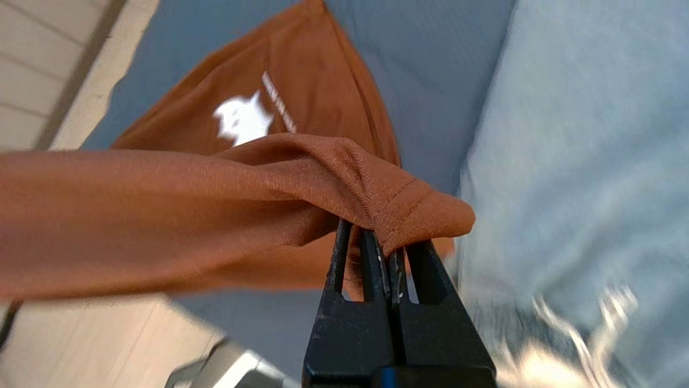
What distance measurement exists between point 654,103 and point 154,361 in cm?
131.1

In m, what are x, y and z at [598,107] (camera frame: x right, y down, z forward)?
(0.228, -0.081, 0.308)

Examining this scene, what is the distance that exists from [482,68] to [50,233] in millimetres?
371

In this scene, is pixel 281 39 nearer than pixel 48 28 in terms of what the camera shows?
Yes

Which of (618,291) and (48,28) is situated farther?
(48,28)

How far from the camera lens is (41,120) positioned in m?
1.139

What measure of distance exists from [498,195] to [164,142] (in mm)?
363

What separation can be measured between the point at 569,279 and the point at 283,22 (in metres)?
0.383

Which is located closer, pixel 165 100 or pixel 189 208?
pixel 189 208

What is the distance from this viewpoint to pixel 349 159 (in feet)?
0.470

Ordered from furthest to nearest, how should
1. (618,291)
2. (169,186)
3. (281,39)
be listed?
(281,39) > (618,291) > (169,186)

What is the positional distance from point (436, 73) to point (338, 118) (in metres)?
0.112

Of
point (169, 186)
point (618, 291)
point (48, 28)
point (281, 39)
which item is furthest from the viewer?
point (48, 28)

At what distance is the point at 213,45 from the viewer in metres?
0.425

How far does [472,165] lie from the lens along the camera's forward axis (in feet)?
1.096

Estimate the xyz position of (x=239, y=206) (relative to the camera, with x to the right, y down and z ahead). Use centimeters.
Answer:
(-5.5, 0.5, 17.7)

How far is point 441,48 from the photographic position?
1.175 ft

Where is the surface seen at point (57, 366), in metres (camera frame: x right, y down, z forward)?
(-0.968, 0.565, 1.151)

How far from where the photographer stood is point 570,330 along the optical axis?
0.287 m

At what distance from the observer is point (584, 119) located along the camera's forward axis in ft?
1.014

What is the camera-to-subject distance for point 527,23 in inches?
13.30

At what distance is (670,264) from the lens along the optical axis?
0.917 feet

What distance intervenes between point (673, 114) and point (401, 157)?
23.5 cm
